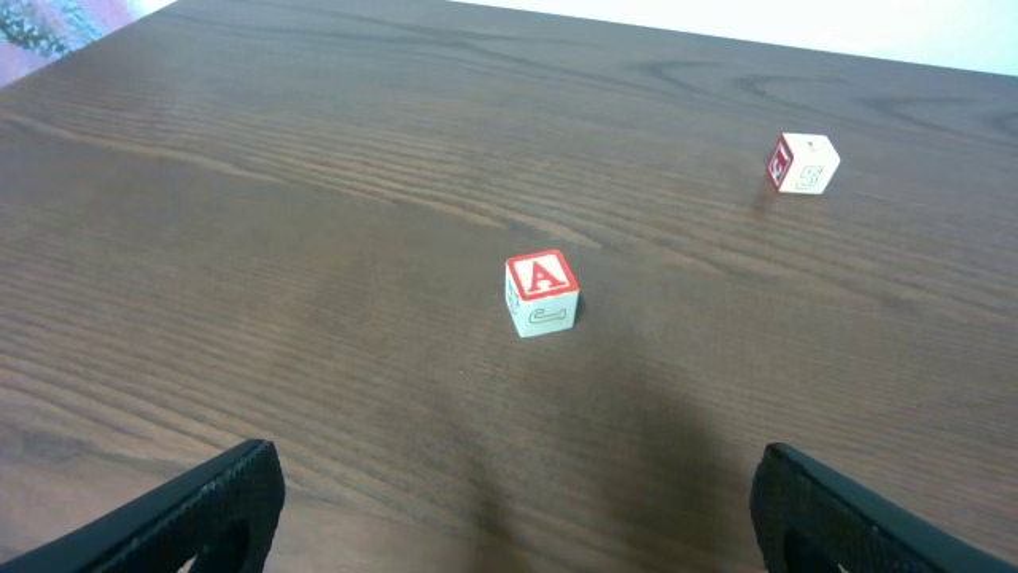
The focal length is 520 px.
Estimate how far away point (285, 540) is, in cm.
20.0
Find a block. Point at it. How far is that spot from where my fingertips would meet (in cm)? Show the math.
Where the fingertips would meet: pixel (508, 470), depth ≈ 9.5 cm
Block: pixel (543, 287), depth ≈ 25.3 cm
Forward = object depth - fingertip depth = 25.3 - 9.5 = 15.8 cm
Right of the fingertips ≈ 1.5 cm
Down from the fingertips ≈ -3.4 cm
Straight-line distance = √(forward² + right² + down²) = √(15.8² + 1.5² + (-3.4)²) = 16.2 cm
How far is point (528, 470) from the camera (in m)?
0.222
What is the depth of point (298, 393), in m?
0.243
